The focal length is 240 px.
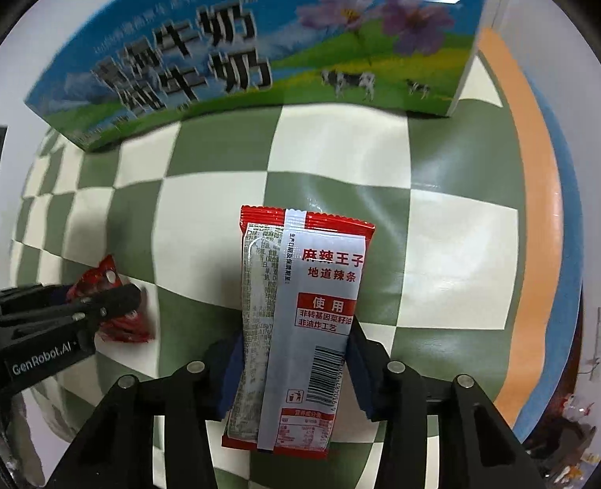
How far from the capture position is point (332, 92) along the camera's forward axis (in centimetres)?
13.1

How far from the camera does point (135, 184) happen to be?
151mm

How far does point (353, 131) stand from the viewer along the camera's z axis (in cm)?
13.2

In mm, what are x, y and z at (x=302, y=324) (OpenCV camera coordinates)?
(1, 32, 94)

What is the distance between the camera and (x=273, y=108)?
0.480 ft

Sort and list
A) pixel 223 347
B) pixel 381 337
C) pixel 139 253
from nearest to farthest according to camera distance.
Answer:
pixel 223 347 → pixel 381 337 → pixel 139 253

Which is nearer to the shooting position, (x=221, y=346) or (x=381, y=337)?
(x=221, y=346)

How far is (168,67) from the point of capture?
10.6cm

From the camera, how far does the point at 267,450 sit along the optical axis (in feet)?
0.29

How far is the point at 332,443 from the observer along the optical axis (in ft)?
0.34

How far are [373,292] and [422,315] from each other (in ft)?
0.09

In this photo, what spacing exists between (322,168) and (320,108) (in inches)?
1.86

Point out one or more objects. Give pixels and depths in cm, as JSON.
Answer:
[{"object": "red packet", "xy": [100, 282], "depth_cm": 11.4}]

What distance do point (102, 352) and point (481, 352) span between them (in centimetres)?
26.1

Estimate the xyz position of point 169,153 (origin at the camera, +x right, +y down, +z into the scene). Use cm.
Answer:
(-9.4, -6.8, 14.9)

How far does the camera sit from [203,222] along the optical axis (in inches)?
5.29

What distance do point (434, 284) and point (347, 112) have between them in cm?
11.3
